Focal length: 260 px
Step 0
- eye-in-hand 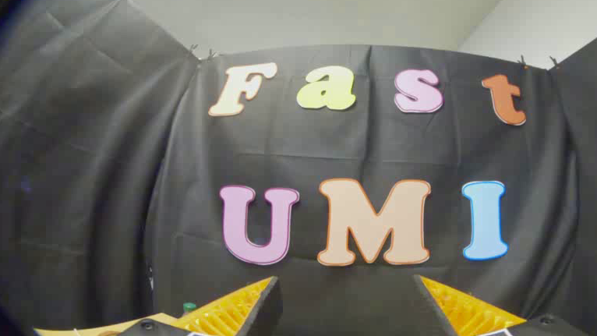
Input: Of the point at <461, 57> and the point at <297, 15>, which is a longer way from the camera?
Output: It's the point at <297, 15>.
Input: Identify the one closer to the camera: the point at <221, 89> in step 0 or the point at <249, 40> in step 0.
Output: The point at <221, 89> in step 0 is nearer the lens.
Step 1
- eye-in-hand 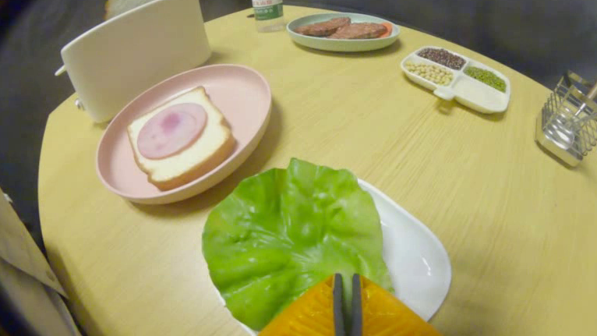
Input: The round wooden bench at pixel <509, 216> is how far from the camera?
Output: 6.8 inches from the camera.
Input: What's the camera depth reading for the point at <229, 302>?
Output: I'd estimate 5.0 inches.
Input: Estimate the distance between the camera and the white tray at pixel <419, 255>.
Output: The white tray at pixel <419, 255> sits about 6.4 inches away.
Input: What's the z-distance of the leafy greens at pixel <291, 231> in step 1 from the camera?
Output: Around 6.3 inches.
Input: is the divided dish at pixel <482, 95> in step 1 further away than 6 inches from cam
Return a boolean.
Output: true
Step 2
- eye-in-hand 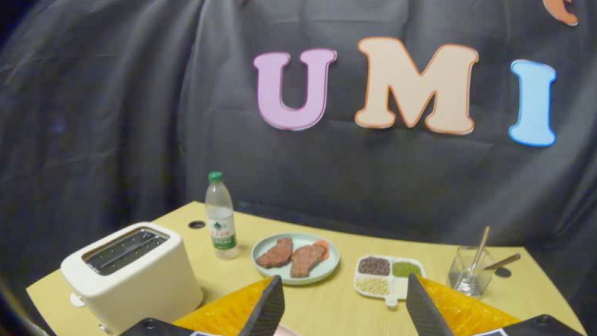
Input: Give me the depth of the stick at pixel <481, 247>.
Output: It's 15.9 inches away.
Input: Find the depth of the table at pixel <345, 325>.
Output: 14.5 inches.
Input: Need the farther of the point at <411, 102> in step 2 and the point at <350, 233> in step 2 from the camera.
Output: Looks like the point at <350, 233> in step 2.
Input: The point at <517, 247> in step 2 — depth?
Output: I'd say 22.1 inches.
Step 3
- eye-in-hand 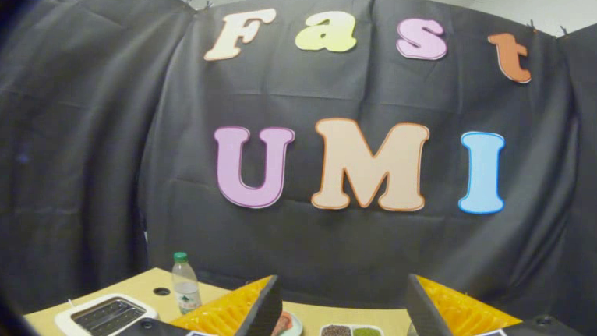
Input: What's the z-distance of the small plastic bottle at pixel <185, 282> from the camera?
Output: Estimated at 19.2 inches.
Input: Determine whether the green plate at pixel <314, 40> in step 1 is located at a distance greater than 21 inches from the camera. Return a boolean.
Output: false
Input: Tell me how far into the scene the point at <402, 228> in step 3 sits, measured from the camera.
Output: Roughly 28.4 inches.
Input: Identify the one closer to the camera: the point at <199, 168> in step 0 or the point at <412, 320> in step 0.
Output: The nearer one is the point at <412, 320> in step 0.
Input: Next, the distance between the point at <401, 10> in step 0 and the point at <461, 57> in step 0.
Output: About 56.4 inches, straight-line.
